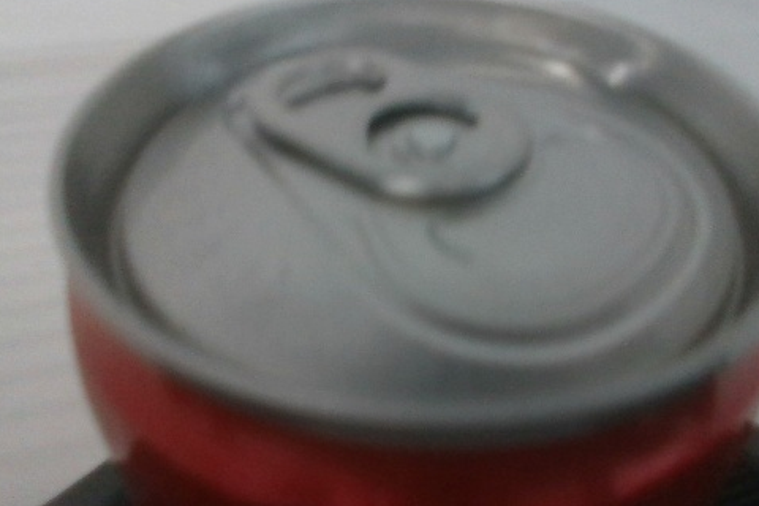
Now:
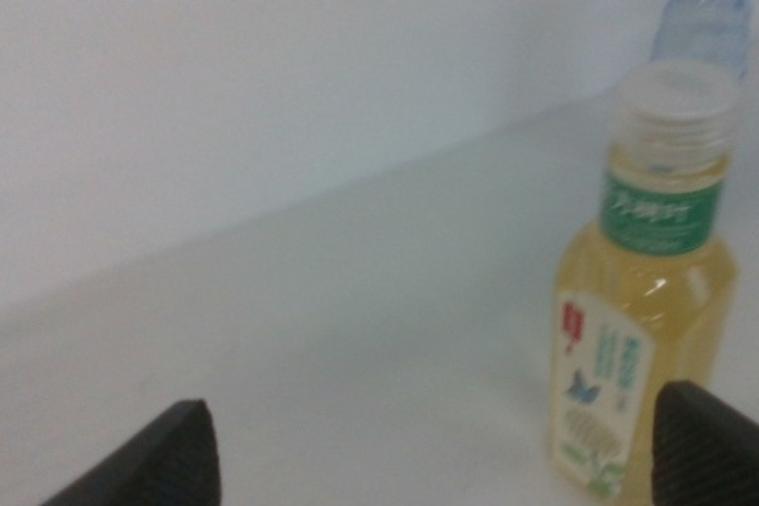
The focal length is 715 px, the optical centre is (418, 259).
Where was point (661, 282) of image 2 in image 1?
out of view
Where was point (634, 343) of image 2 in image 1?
out of view
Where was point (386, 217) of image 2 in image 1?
[540, 46]
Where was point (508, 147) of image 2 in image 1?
[698, 9]
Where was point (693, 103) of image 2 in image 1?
out of view
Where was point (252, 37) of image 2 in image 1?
out of view
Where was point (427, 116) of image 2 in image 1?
out of view
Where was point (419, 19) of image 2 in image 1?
out of view
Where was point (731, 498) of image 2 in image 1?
on the gripper
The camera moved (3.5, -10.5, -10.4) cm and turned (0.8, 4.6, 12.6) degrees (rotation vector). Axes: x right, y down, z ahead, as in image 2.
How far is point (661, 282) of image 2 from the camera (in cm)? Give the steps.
In image 1: out of view, so can't triangulate
Depth ≈ 26.5 cm
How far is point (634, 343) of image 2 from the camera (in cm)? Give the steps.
In image 1: out of view, so can't triangulate
Depth ≈ 27.6 cm
